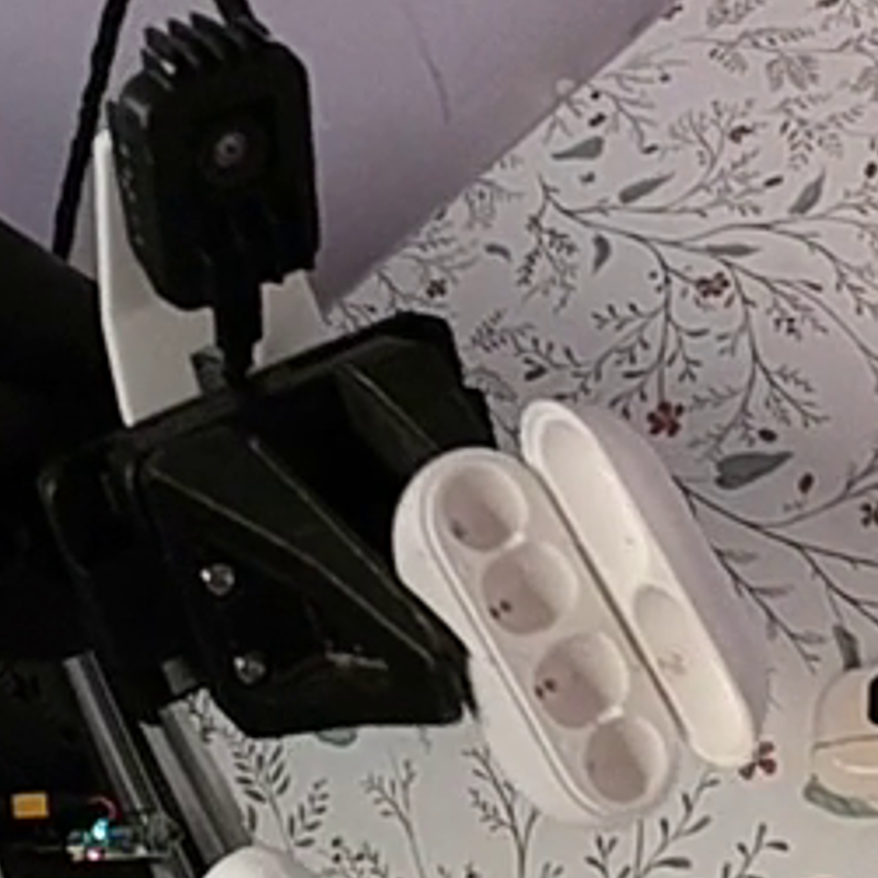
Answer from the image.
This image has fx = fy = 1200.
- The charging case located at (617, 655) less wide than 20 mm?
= No
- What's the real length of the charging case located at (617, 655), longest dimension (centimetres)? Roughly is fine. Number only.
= 6
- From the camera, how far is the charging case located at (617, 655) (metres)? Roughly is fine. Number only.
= 0.18
